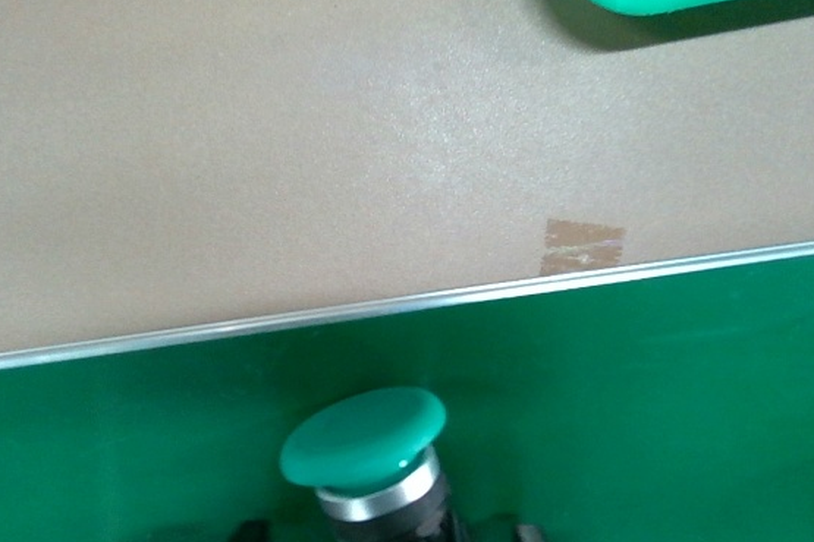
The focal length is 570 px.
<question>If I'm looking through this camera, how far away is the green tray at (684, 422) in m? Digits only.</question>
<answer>0.151</answer>
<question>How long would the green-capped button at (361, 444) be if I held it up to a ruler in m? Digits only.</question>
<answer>0.042</answer>
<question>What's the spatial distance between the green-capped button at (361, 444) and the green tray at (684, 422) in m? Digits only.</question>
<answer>0.085</answer>
